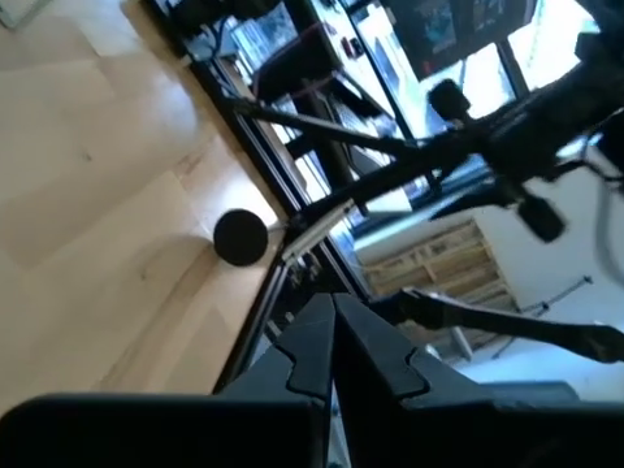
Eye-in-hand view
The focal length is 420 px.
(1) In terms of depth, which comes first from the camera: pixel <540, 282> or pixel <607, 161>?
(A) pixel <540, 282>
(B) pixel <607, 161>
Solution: B
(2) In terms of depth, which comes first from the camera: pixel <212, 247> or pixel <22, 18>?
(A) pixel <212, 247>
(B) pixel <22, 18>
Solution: B
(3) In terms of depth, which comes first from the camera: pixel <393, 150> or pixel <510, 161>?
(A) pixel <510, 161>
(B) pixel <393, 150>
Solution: A
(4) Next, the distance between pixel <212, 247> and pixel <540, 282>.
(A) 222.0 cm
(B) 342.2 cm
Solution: B
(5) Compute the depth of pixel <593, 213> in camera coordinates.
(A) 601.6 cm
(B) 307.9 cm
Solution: B
